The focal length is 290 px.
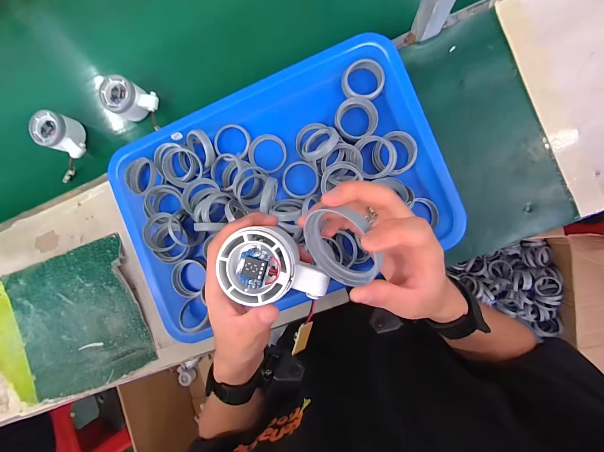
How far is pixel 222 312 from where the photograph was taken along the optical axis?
0.23 m

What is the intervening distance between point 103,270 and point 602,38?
0.84 m

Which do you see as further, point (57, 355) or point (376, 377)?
point (57, 355)

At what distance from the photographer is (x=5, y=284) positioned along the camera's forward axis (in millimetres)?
528

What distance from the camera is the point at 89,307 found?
1.673ft

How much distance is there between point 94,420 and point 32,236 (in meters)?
1.28

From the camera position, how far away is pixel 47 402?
523 millimetres

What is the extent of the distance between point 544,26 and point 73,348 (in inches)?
36.31

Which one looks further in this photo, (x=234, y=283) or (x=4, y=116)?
(x=4, y=116)

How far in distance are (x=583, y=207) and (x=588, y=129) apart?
0.352 ft

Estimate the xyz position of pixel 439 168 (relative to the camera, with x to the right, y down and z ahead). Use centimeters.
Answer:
(19.0, -8.0, 39.8)

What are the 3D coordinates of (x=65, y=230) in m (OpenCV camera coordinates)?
(-0.419, 0.008, 0.511)

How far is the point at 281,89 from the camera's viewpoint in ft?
1.49

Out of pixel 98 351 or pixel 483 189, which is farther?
pixel 98 351

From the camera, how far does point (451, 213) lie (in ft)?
1.31

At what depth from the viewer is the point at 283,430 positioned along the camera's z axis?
290mm

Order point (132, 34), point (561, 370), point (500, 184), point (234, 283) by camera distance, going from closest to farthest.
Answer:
point (234, 283)
point (561, 370)
point (500, 184)
point (132, 34)

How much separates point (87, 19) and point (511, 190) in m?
0.89

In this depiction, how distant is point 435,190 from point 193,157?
1.191 feet

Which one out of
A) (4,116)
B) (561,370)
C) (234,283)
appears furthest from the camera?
(4,116)

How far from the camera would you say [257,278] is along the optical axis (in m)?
0.21

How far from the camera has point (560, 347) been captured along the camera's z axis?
32.1 cm

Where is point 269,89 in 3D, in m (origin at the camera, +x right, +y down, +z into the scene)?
(-0.051, -0.213, 0.451)
